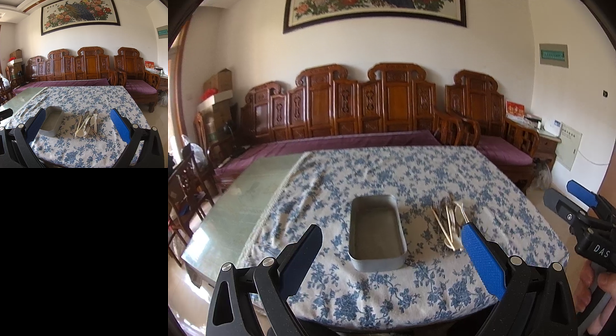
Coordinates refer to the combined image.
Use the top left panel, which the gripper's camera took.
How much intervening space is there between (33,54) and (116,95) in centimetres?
209.2

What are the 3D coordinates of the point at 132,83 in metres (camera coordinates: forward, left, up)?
(1.175, -0.825, 0.024)

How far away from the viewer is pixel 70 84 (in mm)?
1341

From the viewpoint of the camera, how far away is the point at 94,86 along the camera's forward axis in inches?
35.65

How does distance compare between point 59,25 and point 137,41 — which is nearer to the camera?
point 137,41

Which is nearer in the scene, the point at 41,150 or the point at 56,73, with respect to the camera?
the point at 41,150

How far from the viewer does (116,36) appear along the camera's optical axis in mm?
1316

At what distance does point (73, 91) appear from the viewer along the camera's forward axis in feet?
2.67

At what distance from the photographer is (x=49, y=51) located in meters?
1.61

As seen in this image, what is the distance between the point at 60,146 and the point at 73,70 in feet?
4.67

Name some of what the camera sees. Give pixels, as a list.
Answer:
- painting (80,15)

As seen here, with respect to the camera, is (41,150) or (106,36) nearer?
(41,150)

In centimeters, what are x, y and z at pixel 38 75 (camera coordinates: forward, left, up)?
(172.6, 113.1, 23.0)

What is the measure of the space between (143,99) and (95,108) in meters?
0.85

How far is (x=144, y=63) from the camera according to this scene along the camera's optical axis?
132.5cm

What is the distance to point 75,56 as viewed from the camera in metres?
1.54

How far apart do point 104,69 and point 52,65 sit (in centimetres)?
109.0

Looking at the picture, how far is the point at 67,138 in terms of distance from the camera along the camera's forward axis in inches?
12.43
